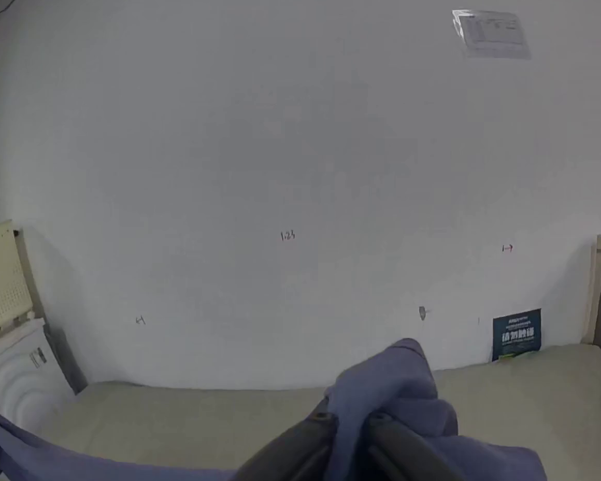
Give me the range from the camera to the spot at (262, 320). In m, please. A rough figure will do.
It's about 0.86 metres away.
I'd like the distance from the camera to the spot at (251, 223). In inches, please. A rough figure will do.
The spot at (251, 223) sits about 32 inches away.
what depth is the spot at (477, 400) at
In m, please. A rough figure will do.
Around 0.56 metres.
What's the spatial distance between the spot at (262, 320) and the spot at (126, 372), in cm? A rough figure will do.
About 74 centimetres.
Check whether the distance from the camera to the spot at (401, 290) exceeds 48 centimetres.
Yep.
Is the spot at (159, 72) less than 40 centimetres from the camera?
Nope.
